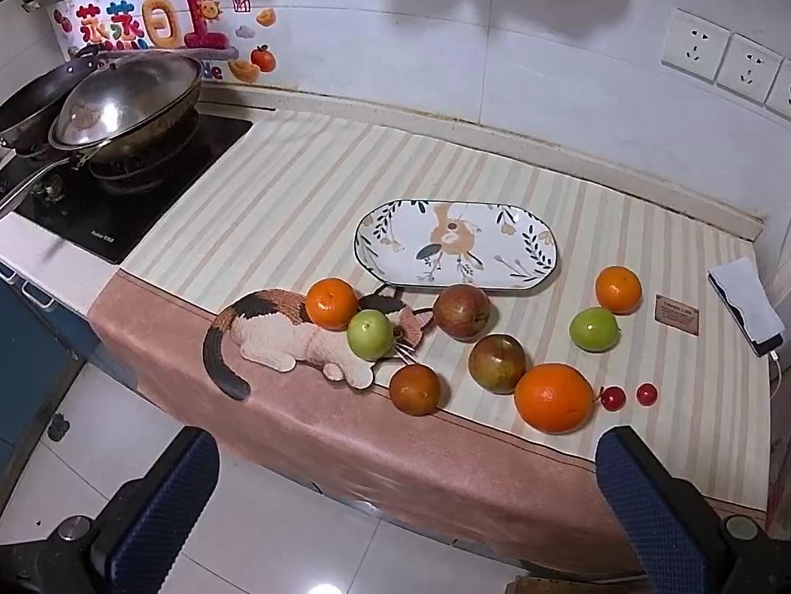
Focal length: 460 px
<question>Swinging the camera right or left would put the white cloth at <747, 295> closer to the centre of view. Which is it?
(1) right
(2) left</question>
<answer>1</answer>
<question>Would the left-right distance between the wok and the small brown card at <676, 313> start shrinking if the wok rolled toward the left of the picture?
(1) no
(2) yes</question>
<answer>1</answer>
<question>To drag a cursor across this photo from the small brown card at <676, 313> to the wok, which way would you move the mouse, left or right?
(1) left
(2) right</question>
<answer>1</answer>
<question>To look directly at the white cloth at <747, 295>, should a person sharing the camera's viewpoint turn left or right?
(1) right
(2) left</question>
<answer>1</answer>
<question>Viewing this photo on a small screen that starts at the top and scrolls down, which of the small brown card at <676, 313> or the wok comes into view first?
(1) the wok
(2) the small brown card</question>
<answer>1</answer>
